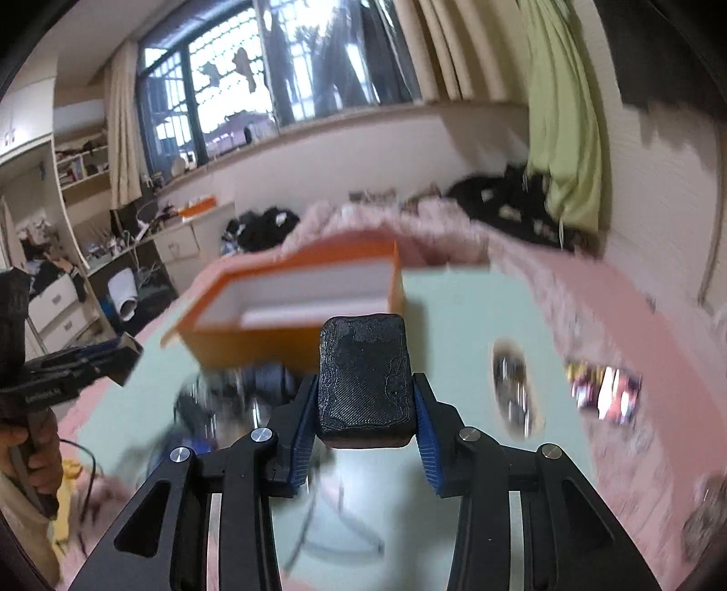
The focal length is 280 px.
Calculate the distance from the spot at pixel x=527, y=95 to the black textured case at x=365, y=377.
roughly 1523 millimetres
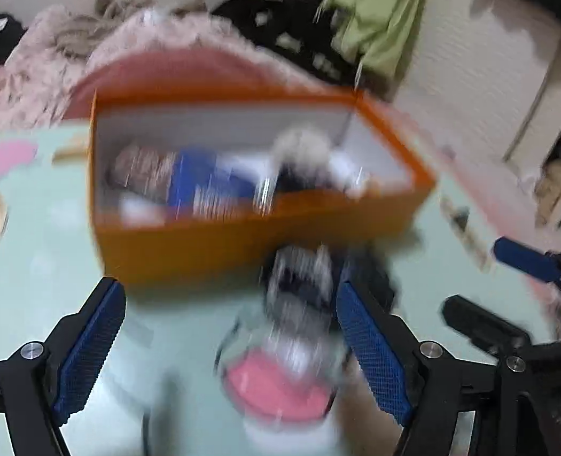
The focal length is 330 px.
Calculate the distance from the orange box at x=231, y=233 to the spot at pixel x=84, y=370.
roughly 114 millimetres
